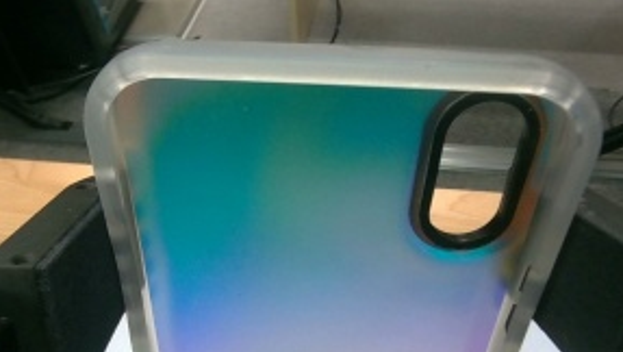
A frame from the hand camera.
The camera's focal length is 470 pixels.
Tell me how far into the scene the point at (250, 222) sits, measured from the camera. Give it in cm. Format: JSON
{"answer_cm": 7.8}
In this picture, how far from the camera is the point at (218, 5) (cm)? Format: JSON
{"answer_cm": 178.9}
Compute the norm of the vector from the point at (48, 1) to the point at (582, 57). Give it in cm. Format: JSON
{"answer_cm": 159.5}
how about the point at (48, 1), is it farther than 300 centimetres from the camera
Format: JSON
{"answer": false}
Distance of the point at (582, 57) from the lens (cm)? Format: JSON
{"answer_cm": 151.6}
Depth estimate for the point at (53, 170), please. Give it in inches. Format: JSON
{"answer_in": 16.2}
